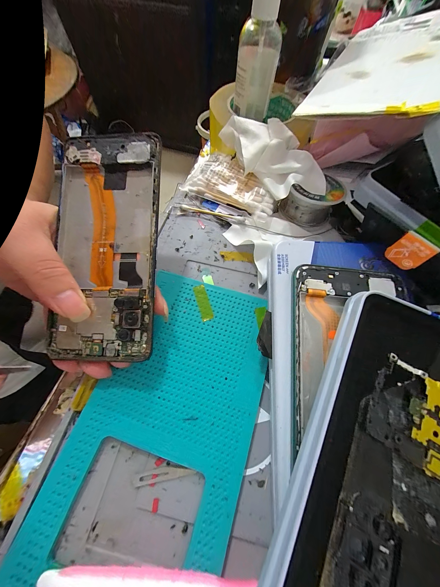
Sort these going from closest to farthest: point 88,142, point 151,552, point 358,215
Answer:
point 151,552
point 88,142
point 358,215

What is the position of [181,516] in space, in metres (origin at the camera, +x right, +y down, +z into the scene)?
(-0.023, 0.131, 0.111)

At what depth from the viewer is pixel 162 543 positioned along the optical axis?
10.7 centimetres

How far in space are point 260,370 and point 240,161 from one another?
203 millimetres

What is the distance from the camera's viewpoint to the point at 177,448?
0.393 ft

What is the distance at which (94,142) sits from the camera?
138mm

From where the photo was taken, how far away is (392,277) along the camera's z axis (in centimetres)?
12.9

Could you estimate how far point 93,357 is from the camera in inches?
4.85

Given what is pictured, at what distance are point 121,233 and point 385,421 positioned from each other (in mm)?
189

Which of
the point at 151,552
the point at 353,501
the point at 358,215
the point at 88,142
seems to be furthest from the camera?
the point at 358,215

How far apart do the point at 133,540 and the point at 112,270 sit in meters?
0.160

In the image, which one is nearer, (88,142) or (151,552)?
(151,552)

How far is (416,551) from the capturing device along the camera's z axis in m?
0.079

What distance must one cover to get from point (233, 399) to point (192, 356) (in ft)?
0.137

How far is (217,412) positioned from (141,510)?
6.8 cm

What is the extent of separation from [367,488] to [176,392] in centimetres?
10.9

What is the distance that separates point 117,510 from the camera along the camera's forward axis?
11.2 centimetres

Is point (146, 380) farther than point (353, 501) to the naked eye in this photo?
Yes

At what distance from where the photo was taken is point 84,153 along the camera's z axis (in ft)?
0.453

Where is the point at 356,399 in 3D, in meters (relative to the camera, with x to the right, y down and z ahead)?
(0.070, 0.054, 0.097)

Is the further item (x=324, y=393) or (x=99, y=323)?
(x=99, y=323)

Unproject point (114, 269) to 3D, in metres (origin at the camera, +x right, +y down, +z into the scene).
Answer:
(-0.075, -0.017, 0.133)

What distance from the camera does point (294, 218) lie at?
19.1cm
